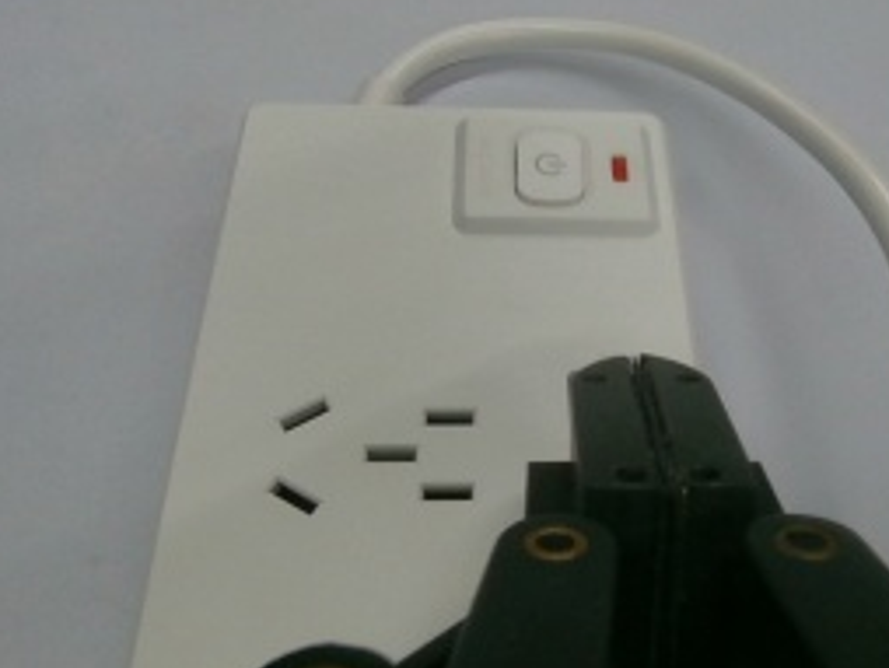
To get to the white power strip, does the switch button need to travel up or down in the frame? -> down
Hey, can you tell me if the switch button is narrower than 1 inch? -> yes
